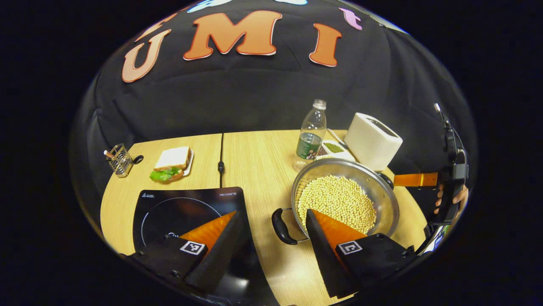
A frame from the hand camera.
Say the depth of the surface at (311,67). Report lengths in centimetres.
Roughly 41.1cm from the viewpoint.
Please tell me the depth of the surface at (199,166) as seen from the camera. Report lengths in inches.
14.4in or so.
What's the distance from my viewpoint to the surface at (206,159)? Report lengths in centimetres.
The surface at (206,159) sits about 39.3cm away.
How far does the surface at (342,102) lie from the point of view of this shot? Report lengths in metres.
It's 0.549m away.
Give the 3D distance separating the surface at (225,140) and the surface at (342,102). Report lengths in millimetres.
roughly 572mm
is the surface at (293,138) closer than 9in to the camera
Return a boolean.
False
